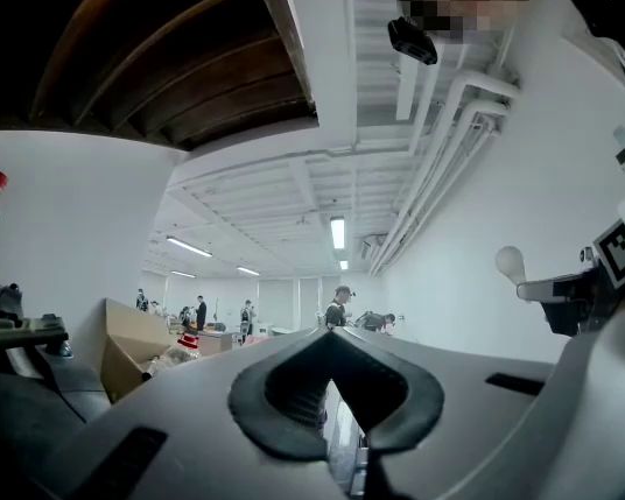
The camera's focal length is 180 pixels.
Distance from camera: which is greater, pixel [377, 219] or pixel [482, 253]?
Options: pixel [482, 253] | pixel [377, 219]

pixel [377, 219]

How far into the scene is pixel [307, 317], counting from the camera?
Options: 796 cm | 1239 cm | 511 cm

511 cm

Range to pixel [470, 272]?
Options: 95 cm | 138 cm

138 cm

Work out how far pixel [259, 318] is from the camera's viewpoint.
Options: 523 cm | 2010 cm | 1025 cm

523 cm

